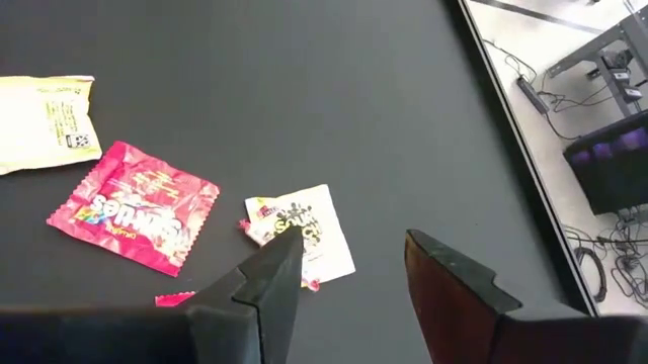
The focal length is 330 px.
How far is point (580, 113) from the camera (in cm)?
238.6
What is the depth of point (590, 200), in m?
2.033
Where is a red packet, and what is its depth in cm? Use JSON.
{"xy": [136, 208], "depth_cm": 22.9}
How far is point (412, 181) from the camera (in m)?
0.352
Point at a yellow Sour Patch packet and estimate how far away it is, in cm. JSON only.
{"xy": [48, 135], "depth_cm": 21.5}
